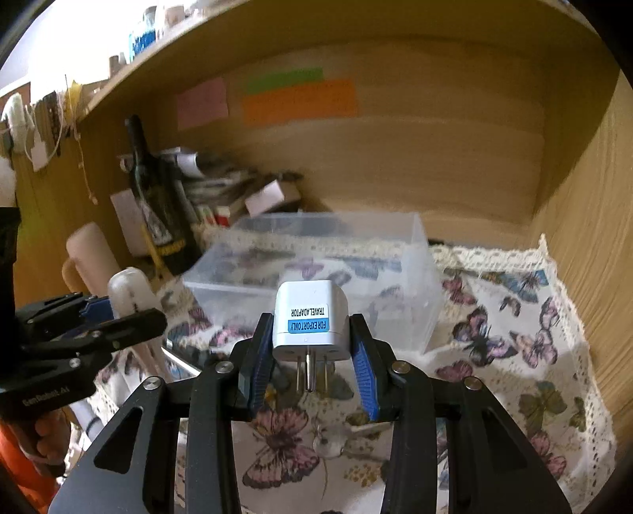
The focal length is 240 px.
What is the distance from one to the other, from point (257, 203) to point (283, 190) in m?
0.048

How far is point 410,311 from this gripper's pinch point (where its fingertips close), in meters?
0.098

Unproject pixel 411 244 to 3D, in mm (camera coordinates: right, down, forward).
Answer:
(143, -26, 324)

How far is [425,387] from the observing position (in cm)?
6.4

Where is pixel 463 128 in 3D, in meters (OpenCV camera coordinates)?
(0.226, -0.199, 0.270)

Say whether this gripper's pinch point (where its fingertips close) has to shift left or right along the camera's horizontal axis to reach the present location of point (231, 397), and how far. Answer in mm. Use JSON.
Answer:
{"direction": "left", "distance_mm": 26}

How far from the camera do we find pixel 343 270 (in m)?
0.340

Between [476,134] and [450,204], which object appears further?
[450,204]

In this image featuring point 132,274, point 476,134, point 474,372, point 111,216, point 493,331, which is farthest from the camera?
point 111,216

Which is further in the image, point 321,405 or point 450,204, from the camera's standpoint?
point 450,204

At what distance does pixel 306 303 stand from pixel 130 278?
116mm

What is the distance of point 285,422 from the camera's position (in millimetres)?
177

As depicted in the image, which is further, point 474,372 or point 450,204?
point 450,204

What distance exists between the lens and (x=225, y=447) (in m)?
0.046

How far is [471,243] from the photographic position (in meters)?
0.330

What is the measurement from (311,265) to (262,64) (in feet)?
1.153

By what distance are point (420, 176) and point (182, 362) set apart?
0.416 meters

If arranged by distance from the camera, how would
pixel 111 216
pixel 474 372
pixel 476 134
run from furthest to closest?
pixel 111 216 > pixel 476 134 > pixel 474 372

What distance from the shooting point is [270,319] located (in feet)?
0.343

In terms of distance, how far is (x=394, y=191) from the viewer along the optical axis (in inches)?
14.74

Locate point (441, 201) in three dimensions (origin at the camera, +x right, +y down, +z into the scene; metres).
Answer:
(0.216, -0.100, 0.352)

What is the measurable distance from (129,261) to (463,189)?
653 millimetres

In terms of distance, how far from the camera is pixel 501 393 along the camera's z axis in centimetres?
15.1

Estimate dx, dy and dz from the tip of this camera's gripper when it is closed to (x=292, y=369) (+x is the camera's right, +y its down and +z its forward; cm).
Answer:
(-1.9, 6.9, 9.4)

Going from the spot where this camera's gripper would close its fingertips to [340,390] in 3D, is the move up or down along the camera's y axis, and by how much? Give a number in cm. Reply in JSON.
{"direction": "down", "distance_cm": 7.9}

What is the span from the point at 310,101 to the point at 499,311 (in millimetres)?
402

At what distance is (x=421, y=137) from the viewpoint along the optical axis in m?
0.306
